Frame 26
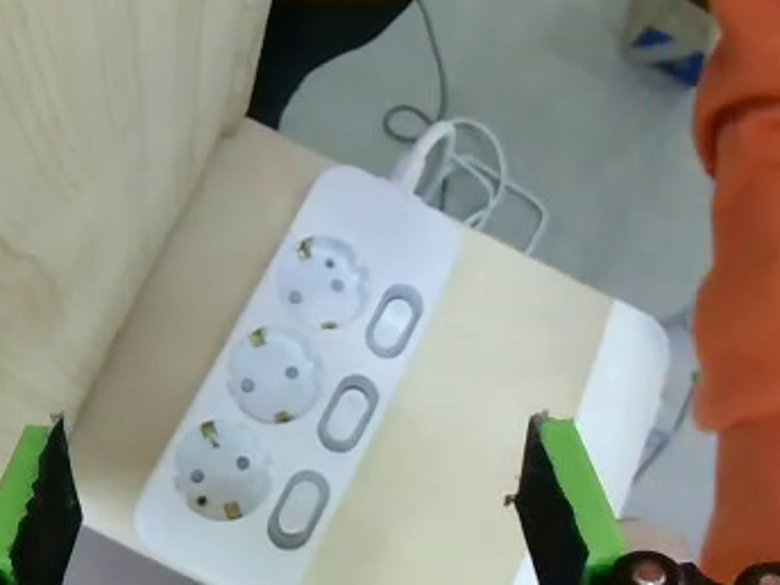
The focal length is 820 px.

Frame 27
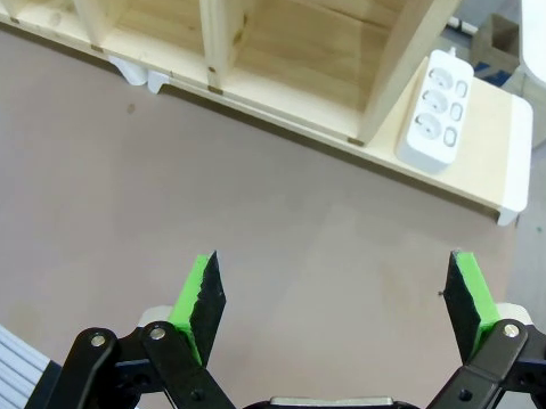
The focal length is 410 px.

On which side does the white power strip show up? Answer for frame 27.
right
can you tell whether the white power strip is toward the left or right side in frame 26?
left
